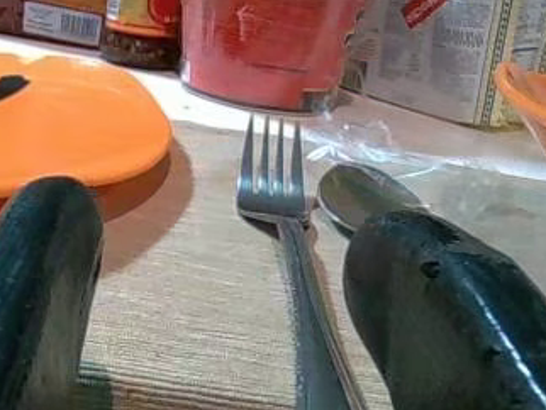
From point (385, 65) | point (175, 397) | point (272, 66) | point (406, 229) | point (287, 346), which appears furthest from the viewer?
point (385, 65)

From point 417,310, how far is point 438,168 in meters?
0.281

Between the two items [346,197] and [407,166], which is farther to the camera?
[407,166]

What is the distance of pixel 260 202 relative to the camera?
247mm

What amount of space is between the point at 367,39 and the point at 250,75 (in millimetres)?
154

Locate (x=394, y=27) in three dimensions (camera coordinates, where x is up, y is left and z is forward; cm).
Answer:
(13.2, -8.8, 52.2)

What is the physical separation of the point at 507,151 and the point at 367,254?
366 millimetres

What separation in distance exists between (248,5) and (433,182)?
160mm

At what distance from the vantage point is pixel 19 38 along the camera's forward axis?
546mm

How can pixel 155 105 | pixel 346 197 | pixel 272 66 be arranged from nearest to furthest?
pixel 346 197 < pixel 155 105 < pixel 272 66

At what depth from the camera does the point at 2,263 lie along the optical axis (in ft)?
0.234

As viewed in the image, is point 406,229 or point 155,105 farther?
point 155,105

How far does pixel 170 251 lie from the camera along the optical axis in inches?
8.02

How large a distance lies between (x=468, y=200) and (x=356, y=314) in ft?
0.689

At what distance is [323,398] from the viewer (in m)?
0.148

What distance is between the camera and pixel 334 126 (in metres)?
0.428

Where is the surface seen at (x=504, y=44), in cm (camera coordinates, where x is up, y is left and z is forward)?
(10.7, -15.1, 47.7)

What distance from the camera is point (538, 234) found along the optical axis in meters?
0.285

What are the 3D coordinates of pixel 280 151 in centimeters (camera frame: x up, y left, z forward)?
(2.1, -0.2, 27.2)

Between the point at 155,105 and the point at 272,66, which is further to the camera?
the point at 272,66

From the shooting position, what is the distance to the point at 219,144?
32.6 centimetres

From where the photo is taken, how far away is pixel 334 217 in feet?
0.815
